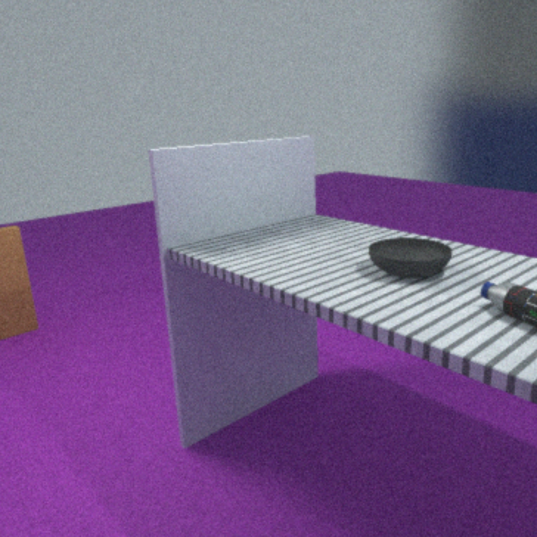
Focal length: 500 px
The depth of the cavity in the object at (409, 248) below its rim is 47 millimeters.
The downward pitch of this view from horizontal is 18 degrees.
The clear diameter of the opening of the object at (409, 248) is 168 millimeters.
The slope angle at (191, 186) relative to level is 90 degrees.
